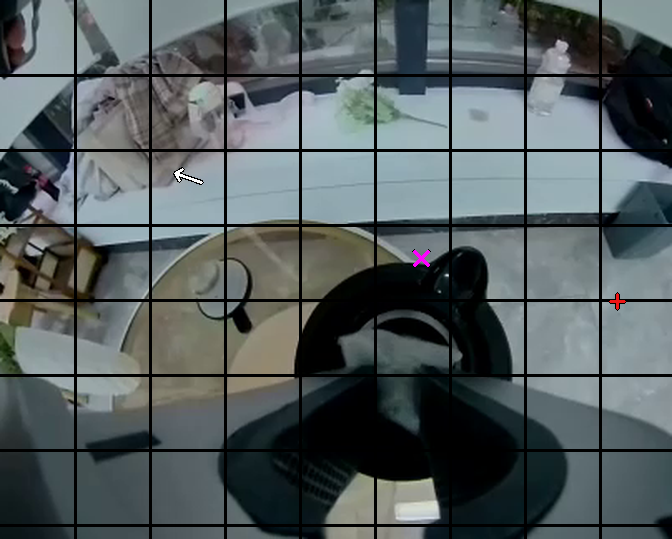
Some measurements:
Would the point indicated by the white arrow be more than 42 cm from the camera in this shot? Yes
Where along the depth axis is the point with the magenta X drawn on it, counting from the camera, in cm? About 83.7 cm
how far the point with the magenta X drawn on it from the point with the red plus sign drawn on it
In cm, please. About 78.1 cm
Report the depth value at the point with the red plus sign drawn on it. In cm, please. About 55.5 cm
